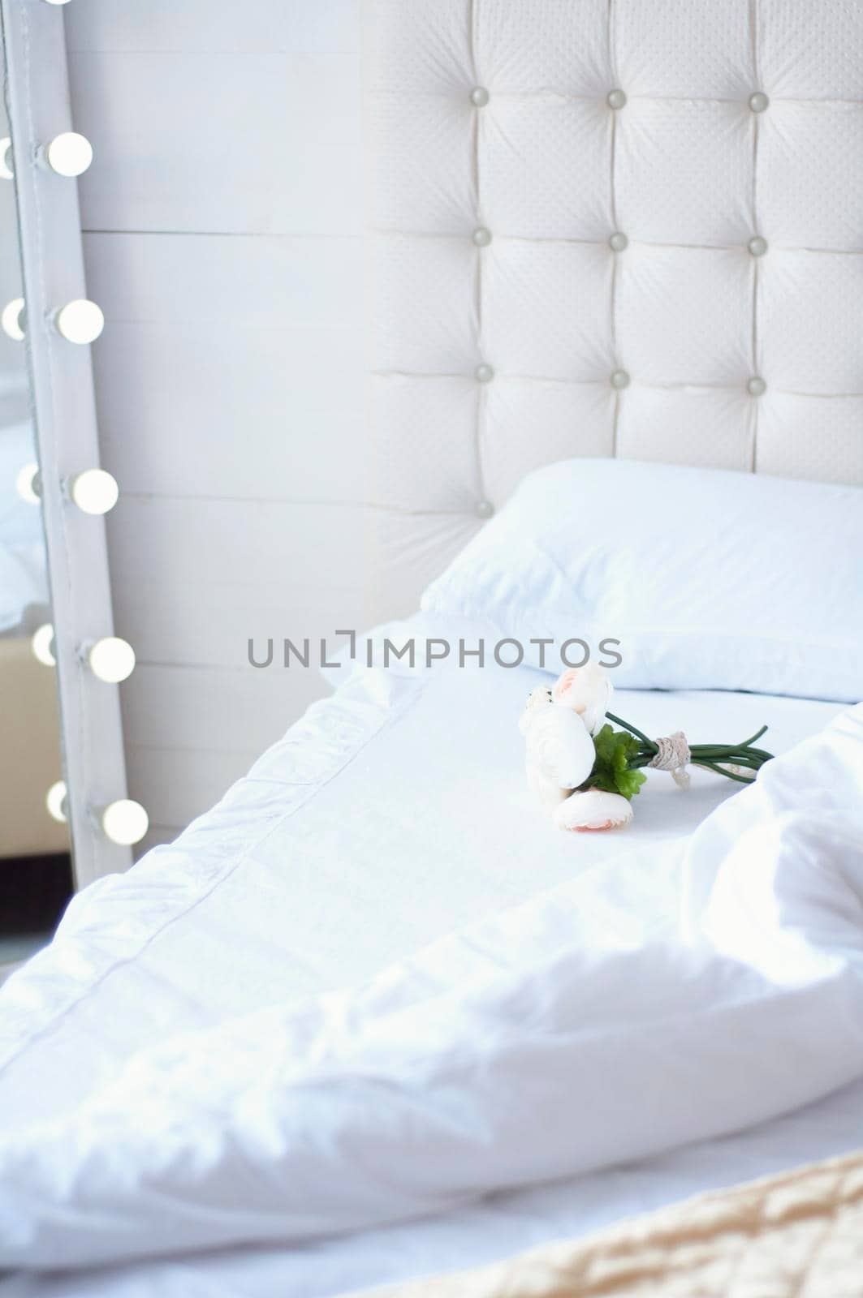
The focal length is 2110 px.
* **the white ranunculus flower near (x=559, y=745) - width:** 0.3 ft.
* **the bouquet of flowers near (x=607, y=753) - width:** 0.5 ft.
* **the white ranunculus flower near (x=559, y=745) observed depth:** 7.3 ft.
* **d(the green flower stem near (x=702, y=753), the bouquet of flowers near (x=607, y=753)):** 0.4 ft.
